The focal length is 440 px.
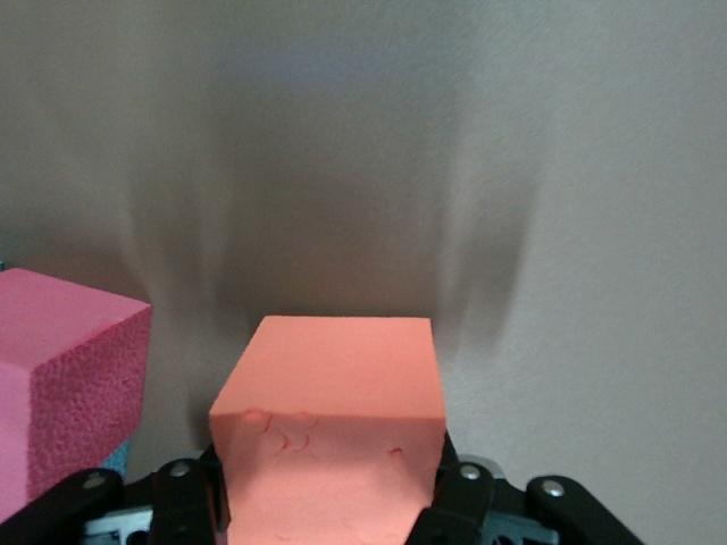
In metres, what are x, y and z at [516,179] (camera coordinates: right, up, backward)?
(0.052, 0.034, -0.152)

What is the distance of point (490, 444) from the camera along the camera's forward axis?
17.8 centimetres

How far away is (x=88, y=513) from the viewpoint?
9.5 centimetres

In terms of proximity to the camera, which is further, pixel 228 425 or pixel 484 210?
pixel 484 210

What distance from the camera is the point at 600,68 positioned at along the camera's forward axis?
0.141 metres

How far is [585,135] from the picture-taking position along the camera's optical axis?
0.147m

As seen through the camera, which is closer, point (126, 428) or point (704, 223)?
point (704, 223)

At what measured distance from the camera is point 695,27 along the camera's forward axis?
0.136 metres

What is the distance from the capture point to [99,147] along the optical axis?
161 mm

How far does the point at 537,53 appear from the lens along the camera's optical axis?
142 mm

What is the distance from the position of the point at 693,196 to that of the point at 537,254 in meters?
0.054

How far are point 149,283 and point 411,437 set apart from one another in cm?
12.2

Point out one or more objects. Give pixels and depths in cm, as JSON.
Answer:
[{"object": "orange block", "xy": [328, 420], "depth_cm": 10.8}, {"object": "pink block", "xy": [61, 385], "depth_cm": 13.7}]

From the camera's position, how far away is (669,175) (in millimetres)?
147

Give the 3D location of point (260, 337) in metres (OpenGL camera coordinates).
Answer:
(-0.036, -0.020, -0.147)

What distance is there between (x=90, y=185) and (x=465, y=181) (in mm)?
140

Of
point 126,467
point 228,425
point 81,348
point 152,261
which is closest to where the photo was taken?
point 228,425

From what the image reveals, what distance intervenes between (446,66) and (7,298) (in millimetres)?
174
